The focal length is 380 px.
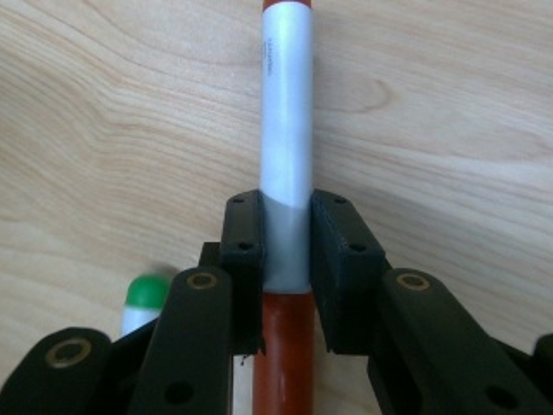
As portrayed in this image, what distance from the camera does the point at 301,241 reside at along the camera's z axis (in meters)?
0.096

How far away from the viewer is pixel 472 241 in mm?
121

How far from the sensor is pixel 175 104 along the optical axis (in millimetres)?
136

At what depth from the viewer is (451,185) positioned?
124 millimetres

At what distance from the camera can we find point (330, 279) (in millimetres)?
81

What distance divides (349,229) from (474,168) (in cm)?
6.5

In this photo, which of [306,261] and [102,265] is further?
[102,265]

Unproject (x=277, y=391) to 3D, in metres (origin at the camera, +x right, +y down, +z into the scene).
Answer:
(0.000, 0.044, 0.090)

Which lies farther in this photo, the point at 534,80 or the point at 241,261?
the point at 534,80

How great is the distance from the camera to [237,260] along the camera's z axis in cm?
7.6

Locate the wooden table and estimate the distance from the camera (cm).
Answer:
(57, 104), 14.0 cm

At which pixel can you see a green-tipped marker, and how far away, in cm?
(146, 291), 11.4 cm

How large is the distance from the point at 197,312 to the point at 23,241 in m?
0.109

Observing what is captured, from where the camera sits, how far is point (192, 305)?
6.5cm

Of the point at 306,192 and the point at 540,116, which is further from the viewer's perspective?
the point at 540,116

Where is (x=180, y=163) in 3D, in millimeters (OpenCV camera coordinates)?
(-35, -16, 133)

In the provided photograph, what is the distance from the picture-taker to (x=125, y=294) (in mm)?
129

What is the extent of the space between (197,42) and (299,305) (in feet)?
0.337
